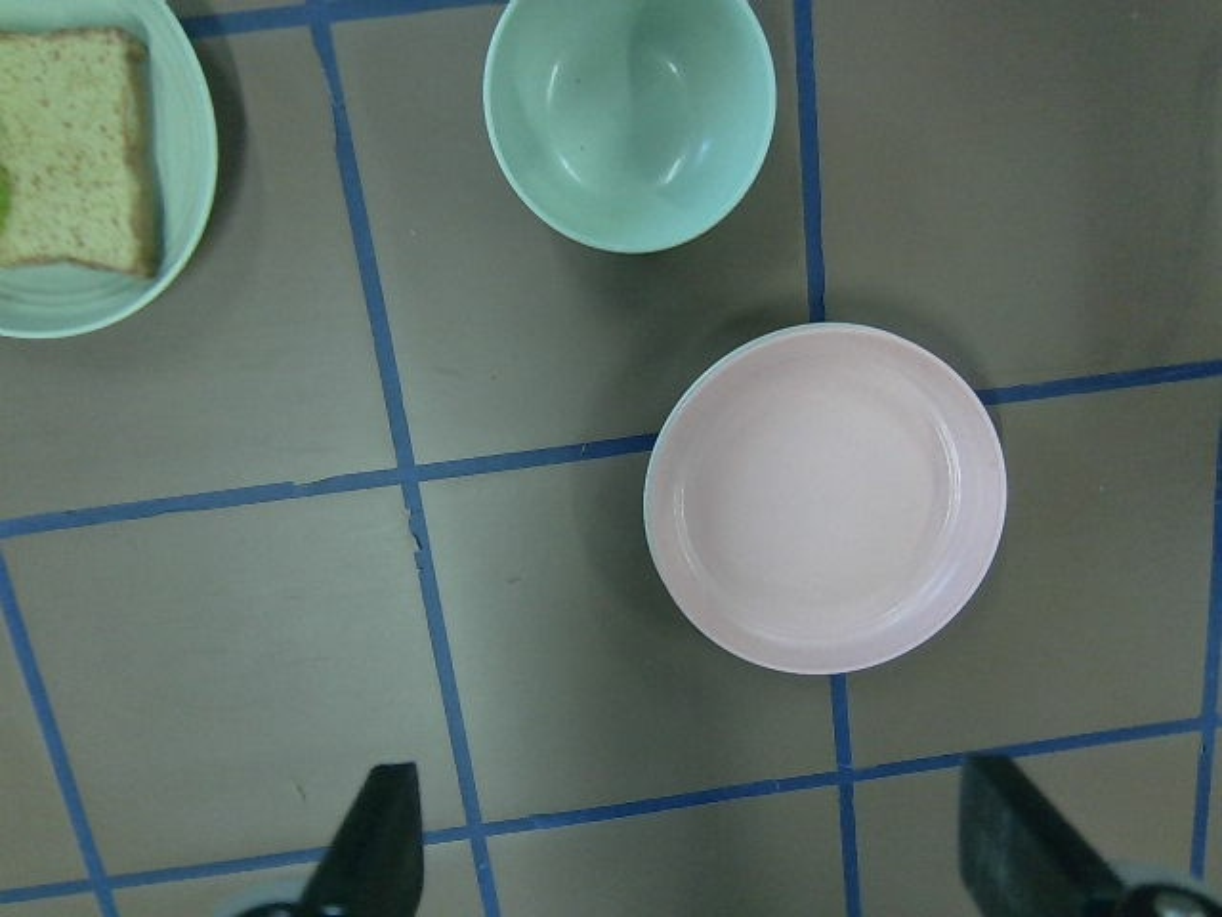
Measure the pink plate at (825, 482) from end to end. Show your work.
Actual size ~ 20.1 cm
Edges: (646, 498), (1005, 498)
Apparent size = 1005 - 646 = 359 px
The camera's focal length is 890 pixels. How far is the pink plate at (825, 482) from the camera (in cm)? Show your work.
Distance from the camera = focal length * actual size / apparent size = 890 * 20.1 / 359 = 49.8 cm
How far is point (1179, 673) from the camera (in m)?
0.571
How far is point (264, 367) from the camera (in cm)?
48.4
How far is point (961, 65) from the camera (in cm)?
46.7
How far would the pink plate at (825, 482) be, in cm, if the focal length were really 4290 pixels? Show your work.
Distance from the camera = focal length * actual size / apparent size = 4290 * 20.1 / 359 = 240.2 cm
